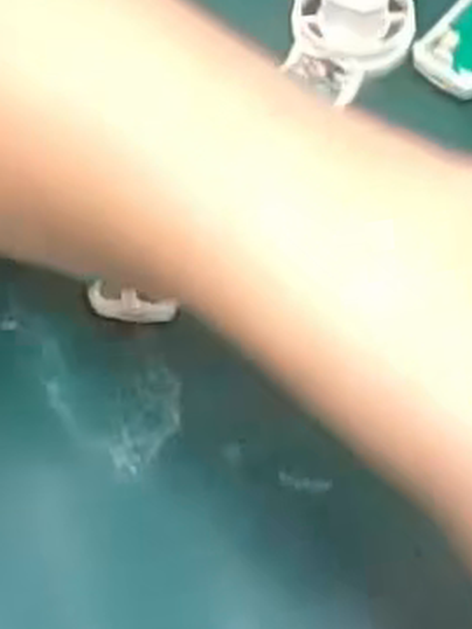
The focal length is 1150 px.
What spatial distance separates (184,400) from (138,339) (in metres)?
0.022

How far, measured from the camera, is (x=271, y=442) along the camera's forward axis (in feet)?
1.044

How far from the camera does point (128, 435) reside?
1.061ft

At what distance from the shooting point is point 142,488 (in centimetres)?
32.1

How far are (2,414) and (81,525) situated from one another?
0.123ft

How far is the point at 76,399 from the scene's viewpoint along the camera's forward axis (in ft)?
1.070

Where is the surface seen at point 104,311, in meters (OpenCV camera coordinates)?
(-0.037, -0.001, 0.332)

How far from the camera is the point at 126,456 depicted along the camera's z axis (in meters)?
0.323

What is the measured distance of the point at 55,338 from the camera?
1.092 ft

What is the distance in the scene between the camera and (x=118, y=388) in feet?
1.069

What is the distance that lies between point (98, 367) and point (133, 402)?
0.014 meters

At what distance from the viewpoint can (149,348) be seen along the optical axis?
329mm

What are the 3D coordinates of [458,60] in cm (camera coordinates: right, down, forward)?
(7.1, -8.1, 35.9)

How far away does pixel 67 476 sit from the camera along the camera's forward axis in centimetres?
32.2

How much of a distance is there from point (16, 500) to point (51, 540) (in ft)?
0.047

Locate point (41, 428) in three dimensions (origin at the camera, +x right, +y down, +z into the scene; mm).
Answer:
(-53, 31, 325)

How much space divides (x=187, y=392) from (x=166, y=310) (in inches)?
0.94
